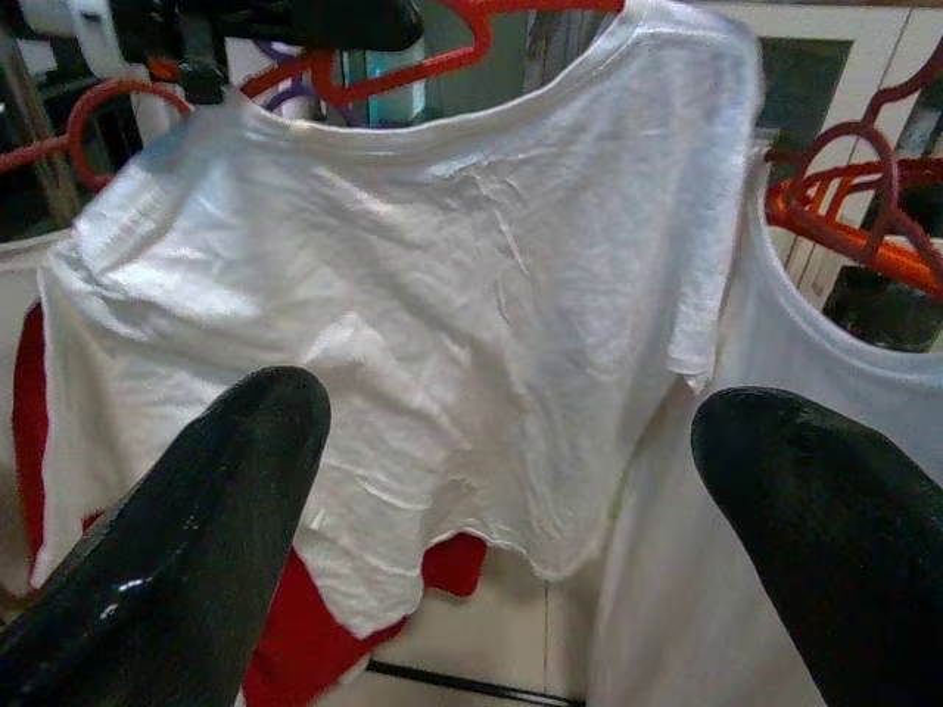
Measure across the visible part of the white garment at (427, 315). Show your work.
Real size: about 41.6 cm
Opposite edges: (45, 306), (715, 323)
Size in pixels = sqrt((715 - 45)^2 + (323 - 306)^2) = 670 px
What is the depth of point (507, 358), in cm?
47.2
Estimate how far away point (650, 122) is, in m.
0.364
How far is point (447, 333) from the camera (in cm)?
43.1
